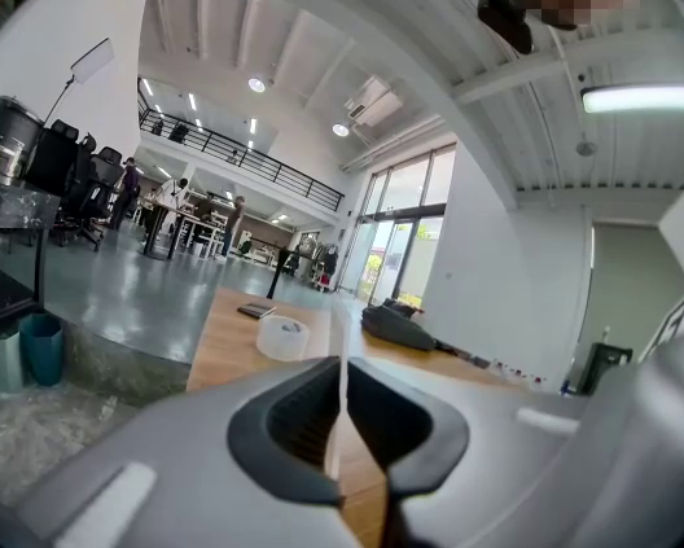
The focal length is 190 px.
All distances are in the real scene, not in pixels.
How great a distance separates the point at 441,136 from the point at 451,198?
1758 mm

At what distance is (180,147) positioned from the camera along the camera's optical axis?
11.811 ft

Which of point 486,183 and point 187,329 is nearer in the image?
point 187,329

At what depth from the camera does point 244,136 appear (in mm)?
4594

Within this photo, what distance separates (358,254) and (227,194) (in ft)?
13.792

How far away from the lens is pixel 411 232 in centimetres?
440.7

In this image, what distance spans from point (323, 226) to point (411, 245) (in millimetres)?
3502

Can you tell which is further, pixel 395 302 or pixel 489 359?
pixel 395 302

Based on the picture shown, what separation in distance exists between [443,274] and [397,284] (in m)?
1.256

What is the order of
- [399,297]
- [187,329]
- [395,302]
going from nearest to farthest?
[187,329] → [395,302] → [399,297]

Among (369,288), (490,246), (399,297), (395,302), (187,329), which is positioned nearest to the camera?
(187,329)

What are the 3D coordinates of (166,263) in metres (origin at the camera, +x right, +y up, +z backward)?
(-2.504, 0.111, -2.222)

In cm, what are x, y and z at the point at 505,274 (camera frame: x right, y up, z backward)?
(237.1, -3.3, -237.5)

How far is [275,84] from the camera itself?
152.80 inches

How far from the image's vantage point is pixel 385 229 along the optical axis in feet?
16.810

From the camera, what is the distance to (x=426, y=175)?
14.103 ft

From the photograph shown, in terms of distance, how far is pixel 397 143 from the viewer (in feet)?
15.035

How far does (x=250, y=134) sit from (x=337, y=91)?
2783mm

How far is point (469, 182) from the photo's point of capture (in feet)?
10.136

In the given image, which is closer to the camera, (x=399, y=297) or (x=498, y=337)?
(x=498, y=337)

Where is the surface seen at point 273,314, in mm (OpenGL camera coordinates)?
(-228, -138, -634)

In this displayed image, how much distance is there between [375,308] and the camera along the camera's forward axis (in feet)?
2.937

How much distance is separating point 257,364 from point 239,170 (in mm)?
5935
